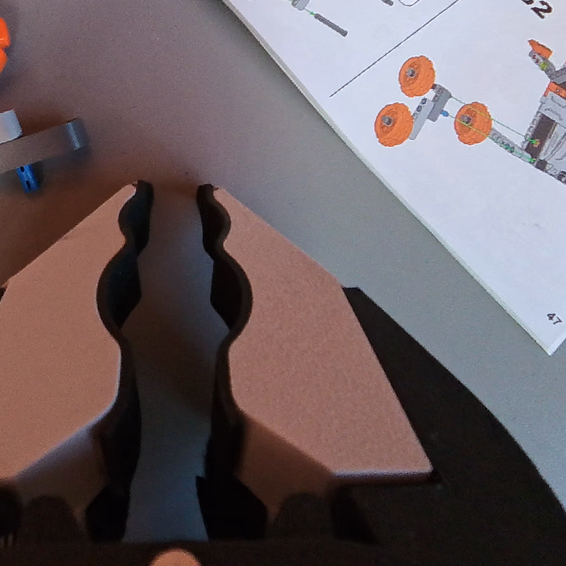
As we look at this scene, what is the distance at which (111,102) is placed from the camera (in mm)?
150

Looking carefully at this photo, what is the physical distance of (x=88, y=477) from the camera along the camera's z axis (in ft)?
0.228

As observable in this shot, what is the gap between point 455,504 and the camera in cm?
6.9

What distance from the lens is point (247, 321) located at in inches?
3.51

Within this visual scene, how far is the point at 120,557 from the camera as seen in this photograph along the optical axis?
5.3 centimetres

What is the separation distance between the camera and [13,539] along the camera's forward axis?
60mm

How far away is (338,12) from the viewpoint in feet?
0.565

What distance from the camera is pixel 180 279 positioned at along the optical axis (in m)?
0.145
